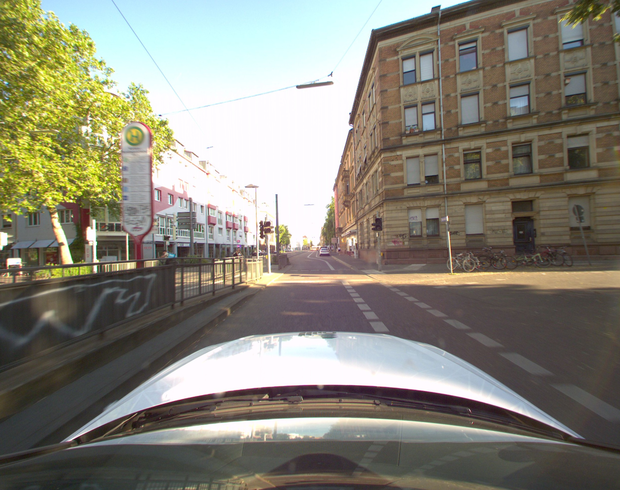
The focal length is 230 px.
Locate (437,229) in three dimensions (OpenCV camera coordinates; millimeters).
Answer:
(8900, -1020, 16777)

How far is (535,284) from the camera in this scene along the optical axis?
761cm

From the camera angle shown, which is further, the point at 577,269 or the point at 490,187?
the point at 490,187

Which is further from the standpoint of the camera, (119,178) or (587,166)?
(587,166)

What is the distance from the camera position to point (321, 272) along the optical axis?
14.1m

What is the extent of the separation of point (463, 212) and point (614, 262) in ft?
24.2

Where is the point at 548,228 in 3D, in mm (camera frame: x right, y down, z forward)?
(14540, -938, 14396)

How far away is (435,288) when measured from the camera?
7.68 meters

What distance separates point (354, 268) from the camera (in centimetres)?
1671

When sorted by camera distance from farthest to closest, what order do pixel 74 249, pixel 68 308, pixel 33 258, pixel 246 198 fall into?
pixel 246 198, pixel 33 258, pixel 74 249, pixel 68 308

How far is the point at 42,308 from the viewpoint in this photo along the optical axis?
89.2 inches

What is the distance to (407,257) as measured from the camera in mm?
16631

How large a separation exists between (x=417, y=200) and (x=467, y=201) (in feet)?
10.3

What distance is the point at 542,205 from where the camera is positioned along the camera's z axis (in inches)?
571

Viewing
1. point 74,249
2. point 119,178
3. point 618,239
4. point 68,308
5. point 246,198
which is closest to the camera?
point 68,308

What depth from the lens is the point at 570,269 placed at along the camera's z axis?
34.4 feet

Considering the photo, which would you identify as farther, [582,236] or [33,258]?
[33,258]

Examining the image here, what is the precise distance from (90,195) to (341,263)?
75.4 feet

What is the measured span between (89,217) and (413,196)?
96.1ft

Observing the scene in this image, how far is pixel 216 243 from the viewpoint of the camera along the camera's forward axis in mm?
45369

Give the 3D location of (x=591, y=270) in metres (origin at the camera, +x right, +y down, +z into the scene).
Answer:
(11.92, 1.13, 9.98)

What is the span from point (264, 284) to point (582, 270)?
1349 centimetres

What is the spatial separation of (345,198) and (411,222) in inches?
694
